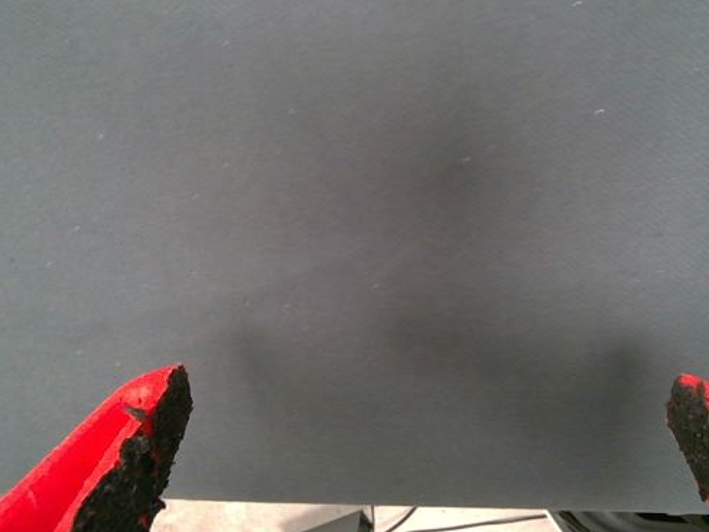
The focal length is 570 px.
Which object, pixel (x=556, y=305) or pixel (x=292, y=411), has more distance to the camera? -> pixel (x=292, y=411)
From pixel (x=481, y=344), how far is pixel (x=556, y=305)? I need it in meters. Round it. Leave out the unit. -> 0.02
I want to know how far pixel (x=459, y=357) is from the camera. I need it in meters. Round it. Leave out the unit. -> 0.15
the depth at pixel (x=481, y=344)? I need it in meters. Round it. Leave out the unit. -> 0.14
